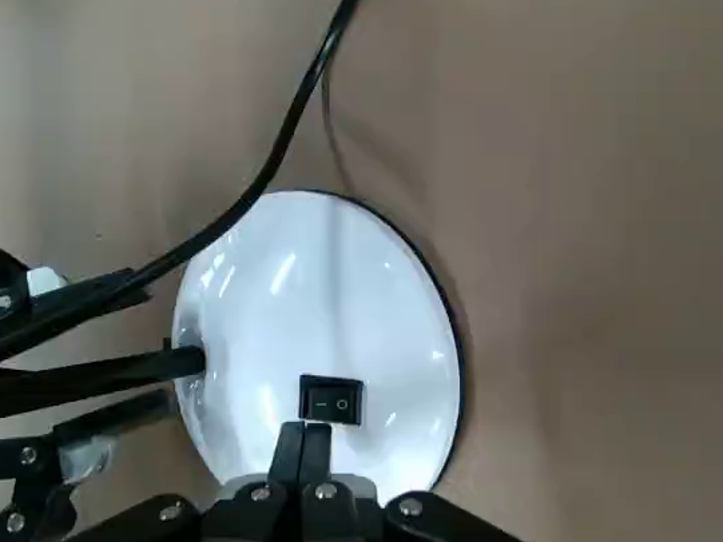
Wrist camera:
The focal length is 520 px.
The segment joining the small black rocker switch at [332, 402] and pixel [349, 451] has a length of 2.5 centimeters.
distance from pixel [324, 493] to pixel [287, 403] is roughly 9.4 centimeters
Measured in 3D, the distance from pixel [443, 179] to pixel [568, 431] is 8.7 centimeters.
The distance from pixel [71, 357] to pixel [547, 295] is 27.8 centimeters.
